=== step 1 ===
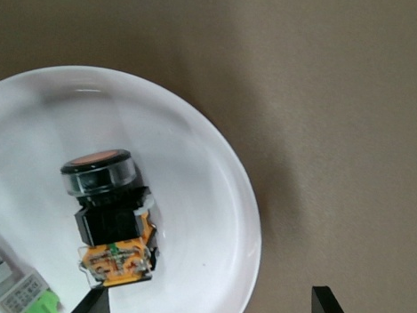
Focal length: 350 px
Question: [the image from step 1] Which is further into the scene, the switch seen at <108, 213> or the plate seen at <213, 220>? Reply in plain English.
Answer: Depth comparison of the switch seen at <108, 213> and the plate seen at <213, 220>: the farther is the plate.

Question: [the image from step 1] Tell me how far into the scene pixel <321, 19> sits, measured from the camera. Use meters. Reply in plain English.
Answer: The camera depth at pixel <321, 19> is 0.184 m.

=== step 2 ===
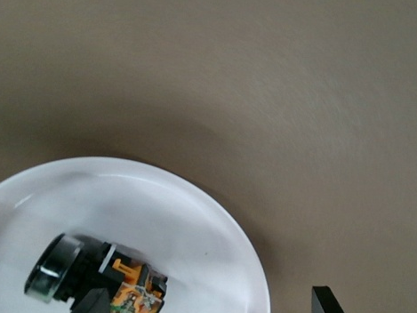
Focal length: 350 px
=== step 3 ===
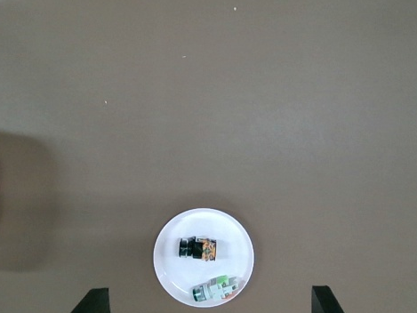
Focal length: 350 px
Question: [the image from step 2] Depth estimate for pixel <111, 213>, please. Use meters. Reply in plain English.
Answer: The picture puts pixel <111, 213> at a depth of 0.201 m.

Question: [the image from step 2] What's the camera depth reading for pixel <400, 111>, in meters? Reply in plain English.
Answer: The estimated depth of pixel <400, 111> from the camera is 0.194 m.

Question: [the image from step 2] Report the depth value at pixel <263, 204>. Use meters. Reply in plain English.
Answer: The camera is separated from pixel <263, 204> by 0.202 m.

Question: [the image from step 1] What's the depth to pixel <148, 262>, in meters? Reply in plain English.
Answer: The camera depth at pixel <148, 262> is 0.181 m.

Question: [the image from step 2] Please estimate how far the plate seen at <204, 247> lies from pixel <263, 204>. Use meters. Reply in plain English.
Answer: As the crow flies, the plate seen at <204, 247> to pixel <263, 204> is 0.043 m.

